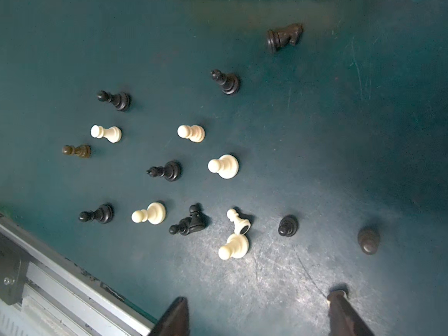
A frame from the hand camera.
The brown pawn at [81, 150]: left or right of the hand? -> left
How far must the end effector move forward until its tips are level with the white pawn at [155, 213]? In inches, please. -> 6.3
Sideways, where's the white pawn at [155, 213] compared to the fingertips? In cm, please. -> 10.2 left
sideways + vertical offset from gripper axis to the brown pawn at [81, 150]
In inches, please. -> 8.3 left and 1.5 down
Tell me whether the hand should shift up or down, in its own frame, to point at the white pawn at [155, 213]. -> down
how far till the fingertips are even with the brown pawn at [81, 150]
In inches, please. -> 9.1
